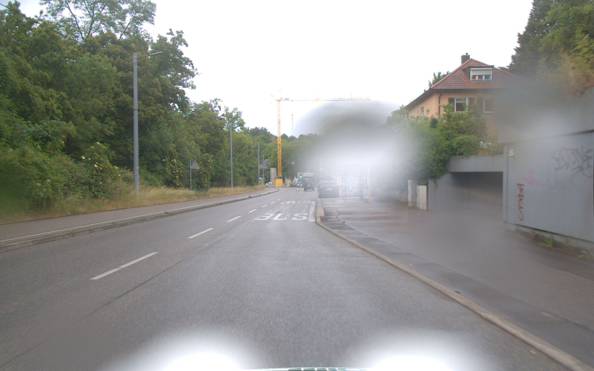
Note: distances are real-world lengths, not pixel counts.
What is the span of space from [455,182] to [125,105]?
25.2 metres

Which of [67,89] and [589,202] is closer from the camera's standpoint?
[589,202]

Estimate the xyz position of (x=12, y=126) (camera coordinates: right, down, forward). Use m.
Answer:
(-12.64, -2.34, 21.84)

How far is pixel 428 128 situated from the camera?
80.9ft

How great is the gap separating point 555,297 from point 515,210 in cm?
713

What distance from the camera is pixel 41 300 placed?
6379 millimetres

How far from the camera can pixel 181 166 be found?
137 ft

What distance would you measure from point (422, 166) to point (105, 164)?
15.6 m

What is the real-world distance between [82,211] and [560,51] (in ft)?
60.5

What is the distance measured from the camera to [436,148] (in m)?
23.5

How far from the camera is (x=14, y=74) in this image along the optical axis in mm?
22562

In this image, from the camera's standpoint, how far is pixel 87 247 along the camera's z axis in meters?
11.6

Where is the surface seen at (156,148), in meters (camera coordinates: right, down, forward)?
(-11.59, -2.55, 39.71)

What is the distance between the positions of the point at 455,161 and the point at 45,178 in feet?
58.5

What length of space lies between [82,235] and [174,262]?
603cm

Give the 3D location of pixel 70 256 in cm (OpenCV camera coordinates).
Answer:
(-474, 144, 1024)

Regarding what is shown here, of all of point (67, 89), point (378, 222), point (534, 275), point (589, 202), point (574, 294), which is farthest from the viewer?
point (67, 89)

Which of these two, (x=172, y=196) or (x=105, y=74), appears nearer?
(x=105, y=74)

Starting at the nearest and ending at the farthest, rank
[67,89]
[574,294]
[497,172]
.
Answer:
[574,294]
[497,172]
[67,89]

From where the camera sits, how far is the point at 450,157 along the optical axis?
24.1 m

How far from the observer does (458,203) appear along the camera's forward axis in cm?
2449

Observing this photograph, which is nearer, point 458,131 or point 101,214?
point 101,214

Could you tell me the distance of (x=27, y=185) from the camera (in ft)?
58.2
